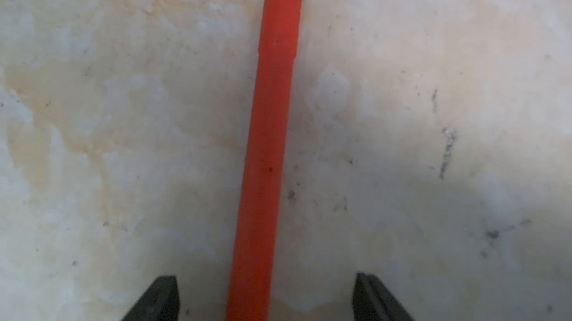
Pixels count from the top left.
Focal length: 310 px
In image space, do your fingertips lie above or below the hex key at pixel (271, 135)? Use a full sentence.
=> In the 2D image, the fingertips are below the hex key at pixel (271, 135).
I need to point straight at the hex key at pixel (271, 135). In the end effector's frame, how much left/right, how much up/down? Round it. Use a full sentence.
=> Move the gripper 1 cm to the right and 4 cm up.
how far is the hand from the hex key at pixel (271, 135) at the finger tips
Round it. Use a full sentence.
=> Measured from the fingertips, the hex key at pixel (271, 135) is 5 cm away.
